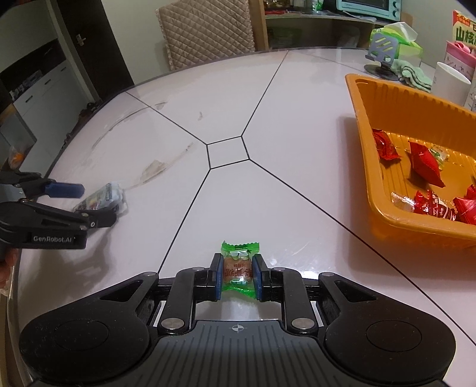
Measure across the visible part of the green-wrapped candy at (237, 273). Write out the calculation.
Real span ~ 3.2 cm
Opposite edges: (236, 291), (240, 244)
Span in pixels = sqrt((240 - 236)**2 + (291 - 244)**2) = 47 px
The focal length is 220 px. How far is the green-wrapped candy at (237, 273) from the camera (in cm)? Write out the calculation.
Distance = focal length * real span / span in pixels = 220 * 3.2 / 47 = 15.0 cm
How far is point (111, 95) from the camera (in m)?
2.41
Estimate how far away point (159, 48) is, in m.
1.01
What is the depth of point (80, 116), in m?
2.06
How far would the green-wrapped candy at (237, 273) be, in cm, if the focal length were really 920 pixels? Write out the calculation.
Distance = focal length * real span / span in pixels = 920 * 3.2 / 47 = 62.6 cm
